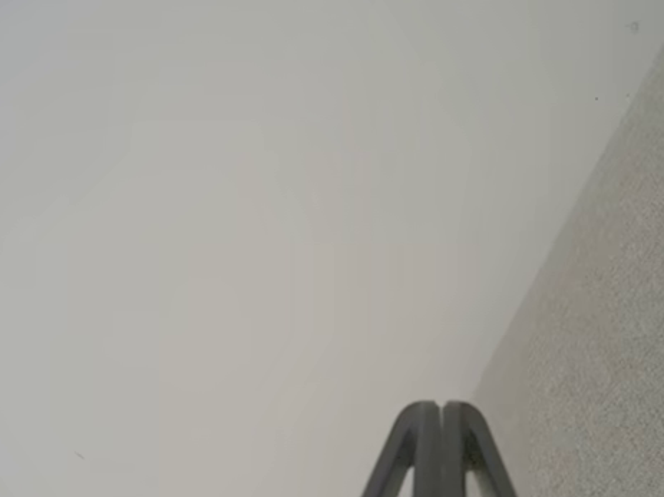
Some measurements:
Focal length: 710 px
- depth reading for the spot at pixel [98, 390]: 0.74 m
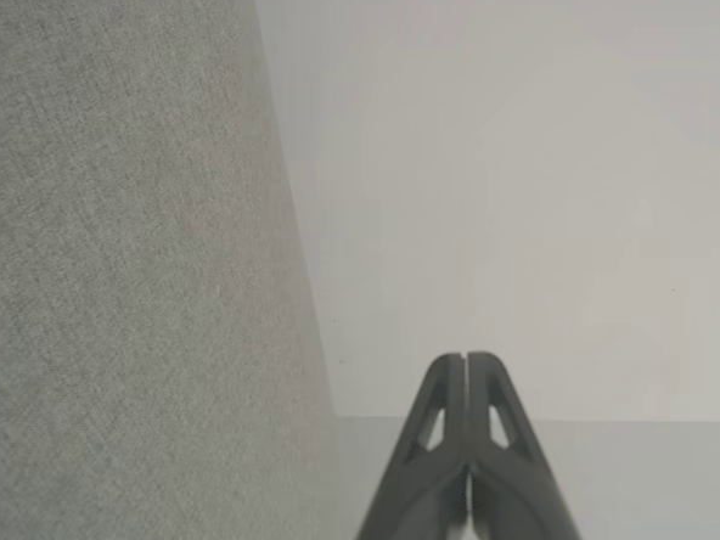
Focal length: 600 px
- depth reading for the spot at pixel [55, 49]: 0.19 m
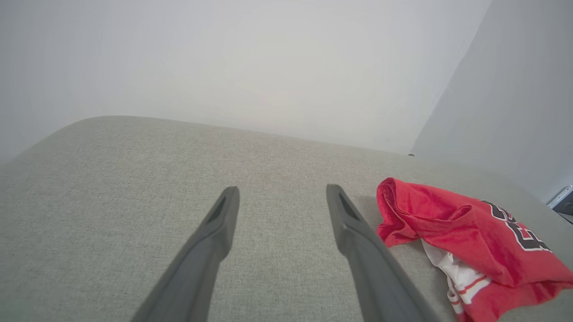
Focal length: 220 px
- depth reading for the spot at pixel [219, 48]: 0.58 m
